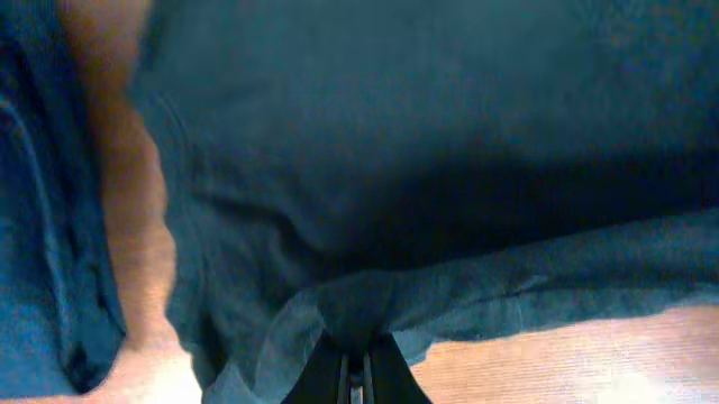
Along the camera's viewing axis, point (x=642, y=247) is 16.8 centimeters out.
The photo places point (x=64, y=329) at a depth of 19.5 centimeters.
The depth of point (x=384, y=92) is 20.2 centimeters.
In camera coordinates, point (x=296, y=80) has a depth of 21.1 centimeters.
